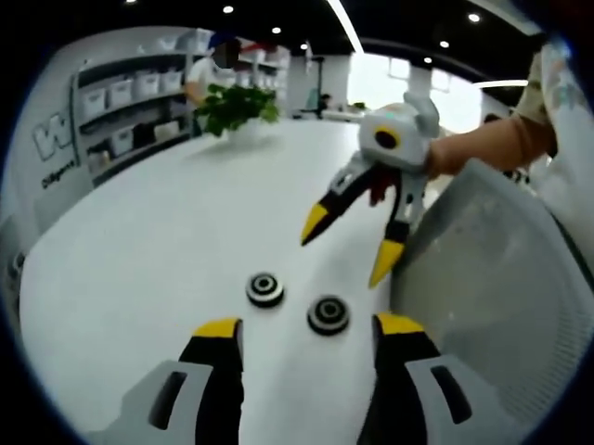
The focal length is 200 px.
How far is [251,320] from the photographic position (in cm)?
19.6

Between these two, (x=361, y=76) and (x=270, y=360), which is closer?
(x=270, y=360)

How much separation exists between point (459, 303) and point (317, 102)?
2.017 meters

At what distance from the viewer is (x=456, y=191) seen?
0.208 metres

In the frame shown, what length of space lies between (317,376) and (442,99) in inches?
212.96

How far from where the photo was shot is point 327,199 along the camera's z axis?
0.217 meters

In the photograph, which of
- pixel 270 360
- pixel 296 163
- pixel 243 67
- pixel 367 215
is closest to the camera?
pixel 270 360

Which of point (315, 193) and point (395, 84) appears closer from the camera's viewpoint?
point (315, 193)

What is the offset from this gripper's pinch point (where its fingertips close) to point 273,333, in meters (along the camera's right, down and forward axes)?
(-0.035, 0.051, 0.070)

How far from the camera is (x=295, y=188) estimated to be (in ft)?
1.461

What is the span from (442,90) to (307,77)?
3.249m

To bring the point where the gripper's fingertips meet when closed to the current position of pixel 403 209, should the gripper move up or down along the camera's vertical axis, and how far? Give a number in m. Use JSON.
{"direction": "up", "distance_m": 0.078}

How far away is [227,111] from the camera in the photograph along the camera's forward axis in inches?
24.63

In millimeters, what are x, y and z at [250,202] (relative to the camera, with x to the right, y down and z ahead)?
(-110, -54, 394)

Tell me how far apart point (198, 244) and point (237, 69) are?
3424 mm

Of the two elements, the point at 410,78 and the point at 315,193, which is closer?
the point at 315,193

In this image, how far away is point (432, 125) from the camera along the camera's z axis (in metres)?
0.142

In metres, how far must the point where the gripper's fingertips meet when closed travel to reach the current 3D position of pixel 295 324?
0.092

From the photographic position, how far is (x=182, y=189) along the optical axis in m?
0.453

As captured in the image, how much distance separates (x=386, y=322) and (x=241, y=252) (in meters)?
0.233

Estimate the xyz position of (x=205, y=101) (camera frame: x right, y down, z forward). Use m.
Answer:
(-0.399, -0.519, 0.610)

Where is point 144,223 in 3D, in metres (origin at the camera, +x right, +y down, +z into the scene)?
(-0.349, -0.011, 0.330)

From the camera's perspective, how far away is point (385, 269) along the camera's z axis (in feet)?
0.569

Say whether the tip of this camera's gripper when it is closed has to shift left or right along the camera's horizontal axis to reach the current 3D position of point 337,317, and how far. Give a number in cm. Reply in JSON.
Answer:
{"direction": "right", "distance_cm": 3.1}

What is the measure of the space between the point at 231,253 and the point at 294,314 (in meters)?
0.134

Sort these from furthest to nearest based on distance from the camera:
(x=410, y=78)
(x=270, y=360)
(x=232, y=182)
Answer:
(x=410, y=78) > (x=232, y=182) > (x=270, y=360)

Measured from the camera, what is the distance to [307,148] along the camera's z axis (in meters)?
0.732
